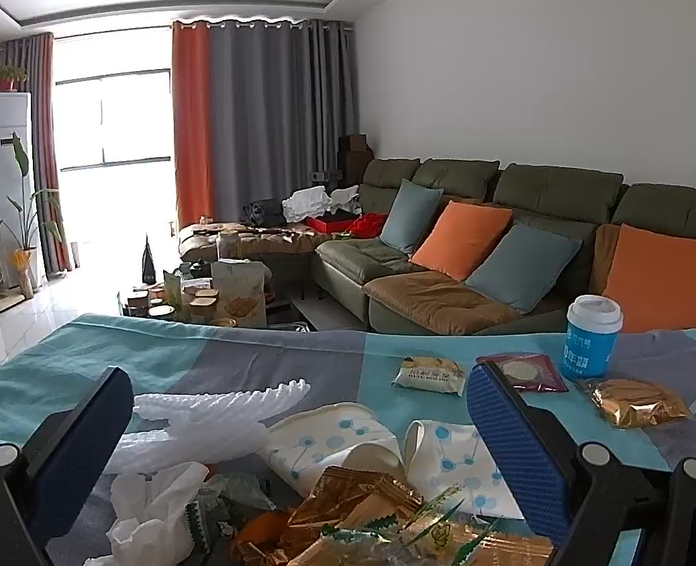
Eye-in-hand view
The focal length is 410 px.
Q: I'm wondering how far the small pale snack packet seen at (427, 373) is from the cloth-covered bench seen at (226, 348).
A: 20.8 cm
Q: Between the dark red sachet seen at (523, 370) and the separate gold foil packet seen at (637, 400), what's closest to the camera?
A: the separate gold foil packet
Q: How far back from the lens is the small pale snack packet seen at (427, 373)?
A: 37.0 cm
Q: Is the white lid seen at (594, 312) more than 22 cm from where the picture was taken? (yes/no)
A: yes
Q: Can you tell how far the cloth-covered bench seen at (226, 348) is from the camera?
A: 42.0 cm
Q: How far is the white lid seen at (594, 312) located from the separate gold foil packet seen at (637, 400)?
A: 9.5 cm
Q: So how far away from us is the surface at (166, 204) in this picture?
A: 366.3 cm
